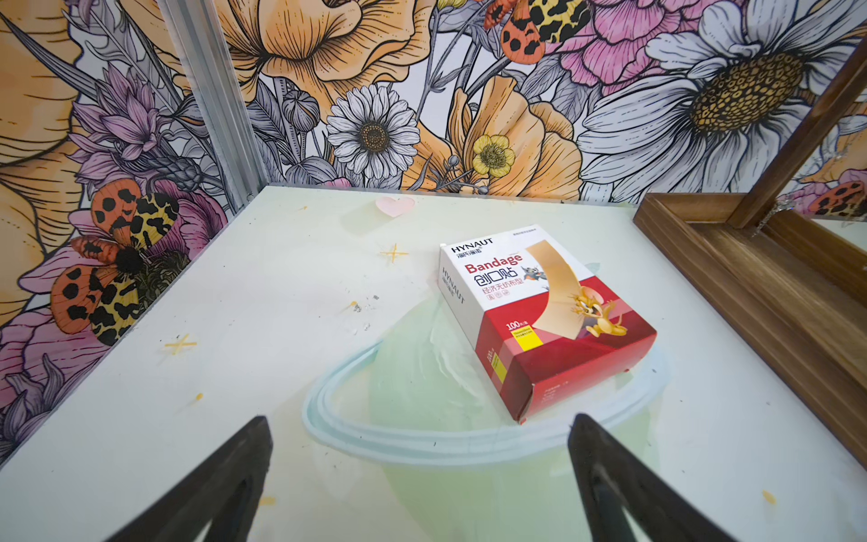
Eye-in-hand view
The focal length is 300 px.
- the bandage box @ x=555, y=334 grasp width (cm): 10.8
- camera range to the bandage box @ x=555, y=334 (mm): 199
